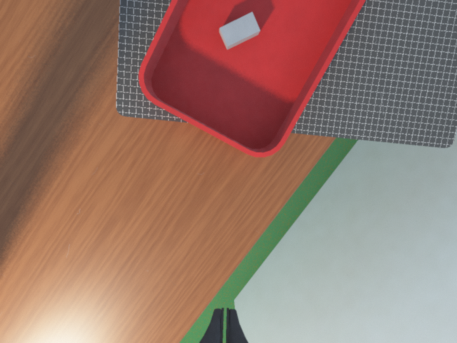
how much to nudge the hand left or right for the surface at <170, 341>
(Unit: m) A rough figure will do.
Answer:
Maybe 0.08 metres left.
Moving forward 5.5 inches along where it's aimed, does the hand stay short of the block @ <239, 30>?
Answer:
yep
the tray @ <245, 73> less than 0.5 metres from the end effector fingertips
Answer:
yep
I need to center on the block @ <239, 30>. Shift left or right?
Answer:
Right, as far as I can tell.
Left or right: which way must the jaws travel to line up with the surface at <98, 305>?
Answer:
Going by the photo, left.
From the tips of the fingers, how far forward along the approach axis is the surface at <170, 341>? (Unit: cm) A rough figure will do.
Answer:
Around 29 centimetres forward.
